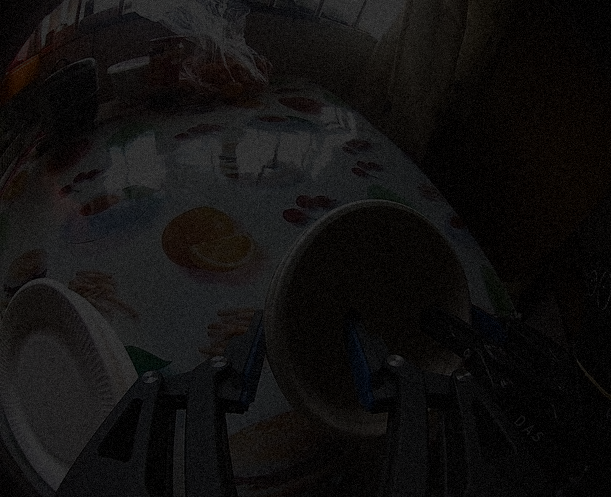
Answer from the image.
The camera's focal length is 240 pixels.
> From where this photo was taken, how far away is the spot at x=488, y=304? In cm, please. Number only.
23.1
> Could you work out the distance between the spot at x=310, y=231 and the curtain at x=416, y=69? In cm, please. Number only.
60.5
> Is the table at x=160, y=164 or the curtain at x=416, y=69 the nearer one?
table
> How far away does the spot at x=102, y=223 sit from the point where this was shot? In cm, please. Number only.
15.8
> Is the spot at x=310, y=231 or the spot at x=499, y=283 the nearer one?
spot at x=310, y=231
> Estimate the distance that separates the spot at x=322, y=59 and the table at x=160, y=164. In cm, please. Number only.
63.0
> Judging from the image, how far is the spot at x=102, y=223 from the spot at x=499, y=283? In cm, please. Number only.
51.2
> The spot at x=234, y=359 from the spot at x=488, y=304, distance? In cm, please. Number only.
30.6
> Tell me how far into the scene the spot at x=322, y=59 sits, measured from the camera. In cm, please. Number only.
53.2
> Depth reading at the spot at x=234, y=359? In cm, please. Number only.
8.0
